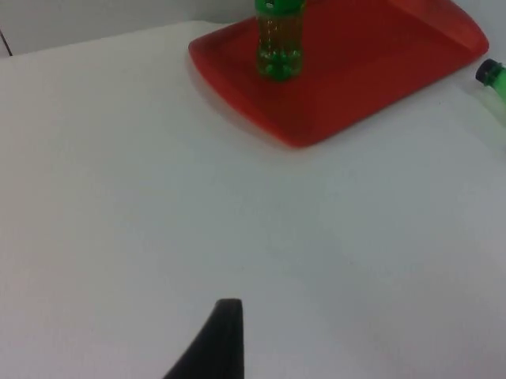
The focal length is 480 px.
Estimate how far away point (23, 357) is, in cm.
40.7
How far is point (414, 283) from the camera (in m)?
0.45
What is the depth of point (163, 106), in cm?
61.5
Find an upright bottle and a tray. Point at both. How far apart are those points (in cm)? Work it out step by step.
Upright bottle: pixel (278, 43), depth ≈ 59.8 cm
Tray: pixel (364, 71), depth ≈ 65.2 cm
Difference across the image ≈ 11.8 cm
Depth difference = 65.2 - 59.8 = 5.4 cm
Total distance = √(difference across the image² + depth difference²) = √(11.8² + 5.4²) = 13.0 cm
